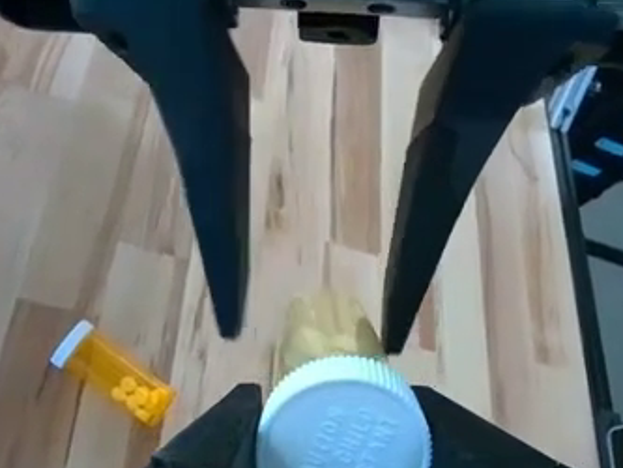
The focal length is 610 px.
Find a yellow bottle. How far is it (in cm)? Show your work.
Position in the image: (86, 354)
Edge pixels: (66, 339), (162, 416)
Span in the image = √((162 − 66)² + (416 − 339)²) = 123 px
Actual span ≈ 6.3 cm
Distance = focal length × actual span / span in the image = 610 × 6.3 / 123 = 31.2 cm
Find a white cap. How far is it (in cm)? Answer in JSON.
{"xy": [345, 429], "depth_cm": 8.7}
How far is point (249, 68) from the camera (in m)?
0.449
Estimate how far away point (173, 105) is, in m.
0.132
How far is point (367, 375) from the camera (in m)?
0.087
